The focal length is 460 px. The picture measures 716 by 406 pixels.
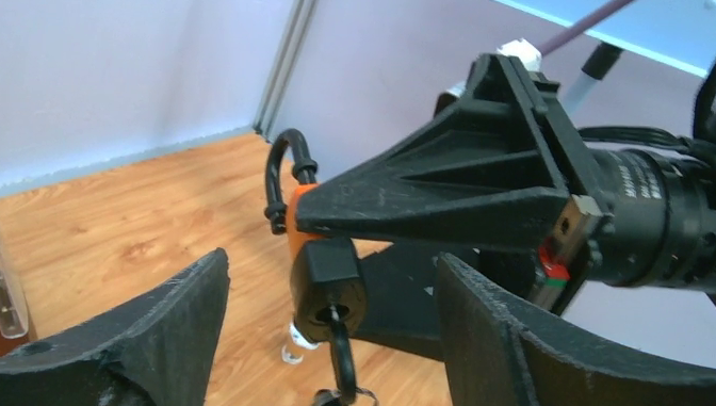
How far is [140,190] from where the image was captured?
638mm

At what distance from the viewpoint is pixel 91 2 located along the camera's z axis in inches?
20.27

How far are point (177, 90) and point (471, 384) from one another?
705mm

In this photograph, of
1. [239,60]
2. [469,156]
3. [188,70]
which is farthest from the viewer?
[239,60]

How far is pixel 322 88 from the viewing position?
0.849 meters

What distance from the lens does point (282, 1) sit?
2.550ft

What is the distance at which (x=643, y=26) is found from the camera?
1.334 ft

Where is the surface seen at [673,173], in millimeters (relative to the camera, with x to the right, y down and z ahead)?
(122, -12, 183)

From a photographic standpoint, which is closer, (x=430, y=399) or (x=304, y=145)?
(x=304, y=145)

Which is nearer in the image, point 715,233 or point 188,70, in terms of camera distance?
point 715,233

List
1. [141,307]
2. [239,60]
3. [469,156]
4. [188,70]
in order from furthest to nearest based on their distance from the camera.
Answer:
1. [239,60]
2. [188,70]
3. [469,156]
4. [141,307]

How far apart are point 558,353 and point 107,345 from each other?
0.246 ft

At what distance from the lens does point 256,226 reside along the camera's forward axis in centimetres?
68.1

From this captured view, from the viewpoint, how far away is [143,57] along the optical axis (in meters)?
0.617

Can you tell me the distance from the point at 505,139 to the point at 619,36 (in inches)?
12.29

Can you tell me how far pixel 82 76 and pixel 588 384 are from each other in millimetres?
651

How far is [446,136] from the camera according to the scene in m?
0.177

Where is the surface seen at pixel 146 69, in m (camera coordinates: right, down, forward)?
(-0.298, -0.188, 0.634)

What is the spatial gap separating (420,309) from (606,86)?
0.564m

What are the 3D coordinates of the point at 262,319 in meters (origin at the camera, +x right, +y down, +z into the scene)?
(-0.117, 0.142, 0.556)

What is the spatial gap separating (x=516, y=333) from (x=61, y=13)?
59.2 centimetres

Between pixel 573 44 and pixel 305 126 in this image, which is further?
pixel 305 126

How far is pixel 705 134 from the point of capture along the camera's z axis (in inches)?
7.60
